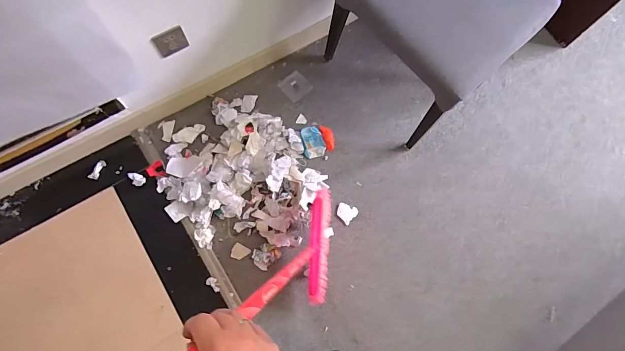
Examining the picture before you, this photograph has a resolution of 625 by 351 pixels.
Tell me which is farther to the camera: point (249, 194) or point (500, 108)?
point (500, 108)

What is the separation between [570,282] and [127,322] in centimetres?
149.1

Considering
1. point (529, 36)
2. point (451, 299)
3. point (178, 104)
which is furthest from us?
point (178, 104)

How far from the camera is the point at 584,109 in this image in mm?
1395

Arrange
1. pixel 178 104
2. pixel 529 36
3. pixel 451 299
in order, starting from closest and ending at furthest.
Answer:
pixel 529 36 → pixel 451 299 → pixel 178 104

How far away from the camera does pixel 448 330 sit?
3.645 ft

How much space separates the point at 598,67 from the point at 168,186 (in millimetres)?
1734

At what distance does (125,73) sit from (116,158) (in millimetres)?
336

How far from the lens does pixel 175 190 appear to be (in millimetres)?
1220

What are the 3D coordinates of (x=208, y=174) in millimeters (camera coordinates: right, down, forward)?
(-355, -4, 1220)

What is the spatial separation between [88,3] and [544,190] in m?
1.513

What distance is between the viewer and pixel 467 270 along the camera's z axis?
116.8 centimetres

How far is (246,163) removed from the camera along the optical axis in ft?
4.043

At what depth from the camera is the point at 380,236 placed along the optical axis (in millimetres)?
1200

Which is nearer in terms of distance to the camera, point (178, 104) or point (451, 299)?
point (451, 299)

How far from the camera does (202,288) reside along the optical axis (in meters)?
1.139

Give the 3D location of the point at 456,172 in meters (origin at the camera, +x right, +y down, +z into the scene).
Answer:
(0.515, -0.010, 1.277)

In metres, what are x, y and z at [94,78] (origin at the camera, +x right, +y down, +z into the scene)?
(-0.645, -0.286, 1.058)

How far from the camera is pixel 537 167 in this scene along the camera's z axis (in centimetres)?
129.5

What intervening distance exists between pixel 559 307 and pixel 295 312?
0.851 meters

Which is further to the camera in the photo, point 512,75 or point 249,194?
point 512,75

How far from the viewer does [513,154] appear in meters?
1.314

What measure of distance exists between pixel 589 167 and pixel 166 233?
1.507 metres
